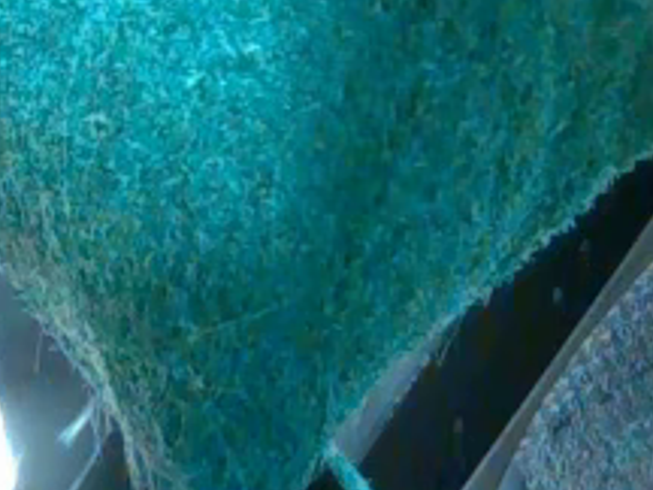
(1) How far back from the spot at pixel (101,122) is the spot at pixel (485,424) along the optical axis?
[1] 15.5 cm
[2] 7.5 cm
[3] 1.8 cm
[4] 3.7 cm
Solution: 1
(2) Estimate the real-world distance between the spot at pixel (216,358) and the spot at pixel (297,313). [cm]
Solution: 0.7 cm
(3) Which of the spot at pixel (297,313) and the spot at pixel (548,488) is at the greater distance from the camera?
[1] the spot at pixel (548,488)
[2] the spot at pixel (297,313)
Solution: 1
